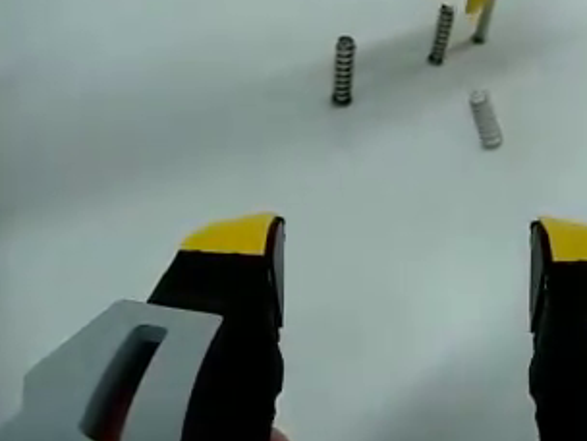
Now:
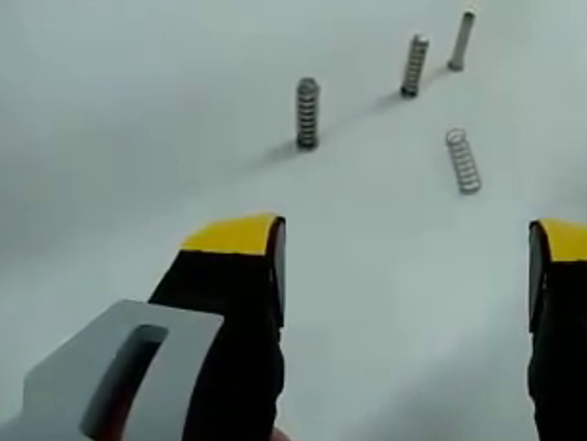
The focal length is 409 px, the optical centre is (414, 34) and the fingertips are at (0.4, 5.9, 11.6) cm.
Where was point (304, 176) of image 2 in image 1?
[336, 133]
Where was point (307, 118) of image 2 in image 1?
[344, 75]
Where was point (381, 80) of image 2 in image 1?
[409, 48]
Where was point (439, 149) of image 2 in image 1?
[463, 110]
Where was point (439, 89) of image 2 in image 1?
[464, 59]
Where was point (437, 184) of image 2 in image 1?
[460, 143]
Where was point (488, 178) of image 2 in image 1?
[509, 134]
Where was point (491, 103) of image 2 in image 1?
[514, 71]
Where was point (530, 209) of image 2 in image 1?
[546, 176]
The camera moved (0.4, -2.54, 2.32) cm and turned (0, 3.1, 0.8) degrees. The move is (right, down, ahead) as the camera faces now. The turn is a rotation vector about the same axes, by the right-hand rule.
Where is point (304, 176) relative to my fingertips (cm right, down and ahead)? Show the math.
Same point in image 1: (336, 133)
Lens distortion: too large to triangulate
Depth ≈ 26.0 cm
Right of the camera ≈ -7.5 cm
Down from the camera ≈ 9.7 cm
From the fingertips = (right, down, depth) - fingertips = (-7.5, 9.7, 26.0) - (0.4, 5.9, 11.6) = (-7.9, 3.8, 14.4) cm
If I closed now, would that point be between the fingertips? no
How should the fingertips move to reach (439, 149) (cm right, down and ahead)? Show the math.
Same point in image 1: (463, 110)
Lens distortion: small
With the camera's turn undone = (463, 110) rotated by (0, -3.1, -0.8) degrees = (442, 109)
Parallax in y = 109 - 149 = -40 px
Pixels from centre = 109 - 34 = 75 px
Depth = (focal length × move down - pixels from centre × move ahead) / parallax = (409 × (-2.54) - 75 × 2.32) / (-40) = (-1038.86 - 174) / (-40) = -1212.86 / (-40) = 30.3 cm
Right of the camera ≈ 1.9 cm
Down from the camera ≈ 8.7 cm
From the fingertips = (right, down, depth) - fingertips = (1.9, 8.7, 30.3) - (0.4, 5.9, 11.6) = (1.5, 2.8, 18.7) cm
If I closed now, would that point be between the fingertips? no
